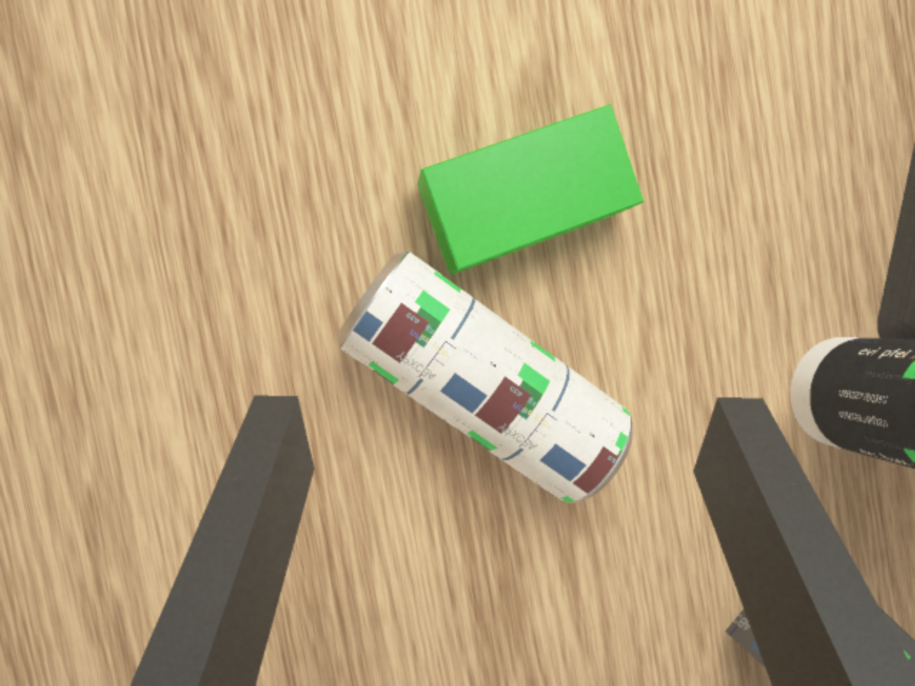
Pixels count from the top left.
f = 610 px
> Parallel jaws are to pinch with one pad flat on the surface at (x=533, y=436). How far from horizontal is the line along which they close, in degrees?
70
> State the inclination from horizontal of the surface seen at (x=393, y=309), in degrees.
2
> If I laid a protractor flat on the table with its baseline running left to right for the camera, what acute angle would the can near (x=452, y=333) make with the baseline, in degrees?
35
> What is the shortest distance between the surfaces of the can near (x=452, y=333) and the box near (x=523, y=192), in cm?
0.5
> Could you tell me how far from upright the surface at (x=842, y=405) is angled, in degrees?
0
